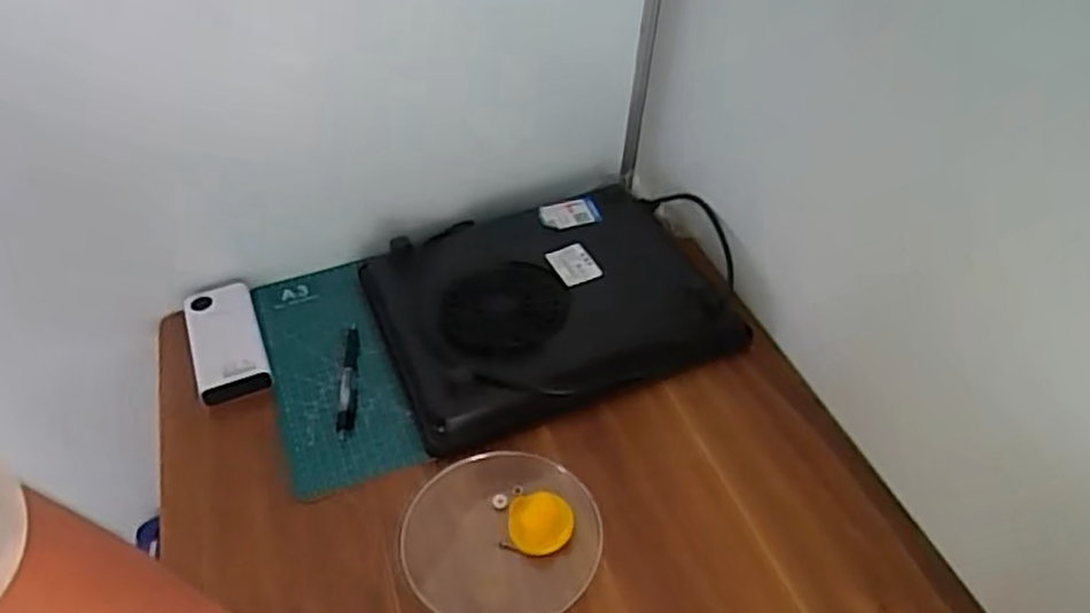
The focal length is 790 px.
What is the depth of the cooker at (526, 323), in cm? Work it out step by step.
Edge pixels: (390, 358), (723, 234)
Real size across the view ≈ 36.9 cm
Apparent size = √((723 − 390)² + (358 − 234)²) = 355 px
Depth = focal length × real size ÷ apparent size = 790 × 36.9 ÷ 355 = 82.1 cm
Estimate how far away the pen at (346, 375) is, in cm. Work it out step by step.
Edge pixels: (352, 326), (344, 437)
Real size across the view ≈ 10.9 cm
Apparent size = √((352 − 344)² + (437 − 326)²) = 111 px
Depth = focal length × real size ÷ apparent size = 790 × 10.9 ÷ 111 = 77.6 cm
